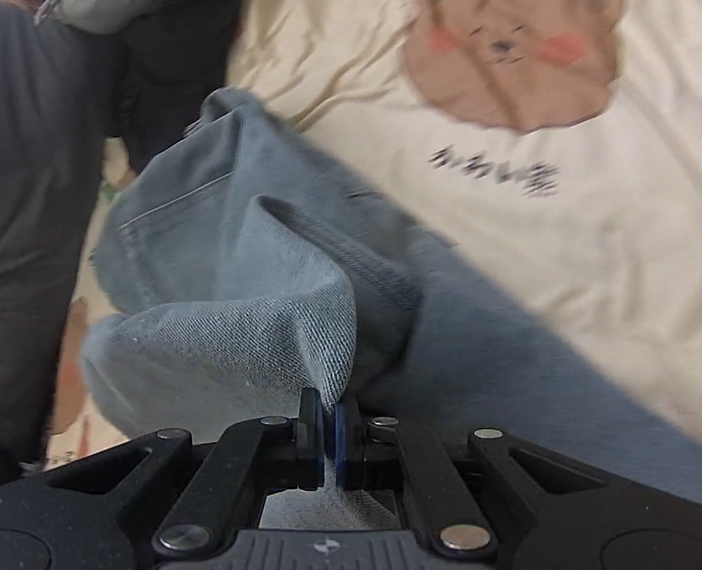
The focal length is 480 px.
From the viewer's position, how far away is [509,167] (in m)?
0.318

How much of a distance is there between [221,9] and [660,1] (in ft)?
1.508

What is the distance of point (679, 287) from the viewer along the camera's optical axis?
235 mm

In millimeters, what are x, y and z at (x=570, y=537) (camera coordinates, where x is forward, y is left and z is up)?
(55, -31, -35)

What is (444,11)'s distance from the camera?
0.382m

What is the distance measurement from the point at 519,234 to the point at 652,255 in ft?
0.298

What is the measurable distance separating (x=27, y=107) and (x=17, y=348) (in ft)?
1.147

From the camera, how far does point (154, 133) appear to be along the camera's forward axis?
539 millimetres

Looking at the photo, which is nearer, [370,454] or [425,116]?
[370,454]

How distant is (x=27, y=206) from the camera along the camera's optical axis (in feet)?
1.867

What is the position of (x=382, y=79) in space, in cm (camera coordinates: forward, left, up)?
(40.1, -2.9, 18.4)

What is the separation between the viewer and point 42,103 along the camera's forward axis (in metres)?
0.543

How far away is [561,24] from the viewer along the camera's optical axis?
315mm

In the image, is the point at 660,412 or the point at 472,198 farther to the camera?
the point at 472,198

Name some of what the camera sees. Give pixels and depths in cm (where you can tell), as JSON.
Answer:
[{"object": "jeans", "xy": [219, 262]}, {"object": "sheet", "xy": [655, 141], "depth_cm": 26.0}]

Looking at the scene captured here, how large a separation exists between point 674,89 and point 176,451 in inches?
13.86

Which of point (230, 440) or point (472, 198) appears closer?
point (230, 440)

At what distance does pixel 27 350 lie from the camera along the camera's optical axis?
58.7cm
